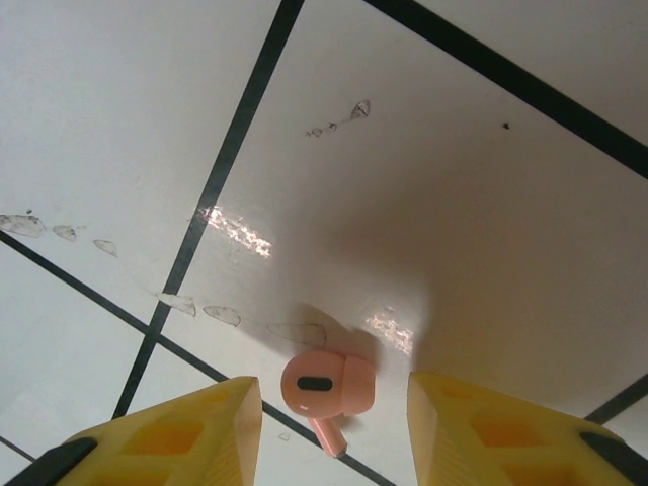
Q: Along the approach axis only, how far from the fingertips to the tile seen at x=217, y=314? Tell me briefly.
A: 1.8 centimeters in the pointing direction.
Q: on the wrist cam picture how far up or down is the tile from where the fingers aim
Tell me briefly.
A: Should be 1.0 centimeters up.
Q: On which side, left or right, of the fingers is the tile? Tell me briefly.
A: Looks like left.
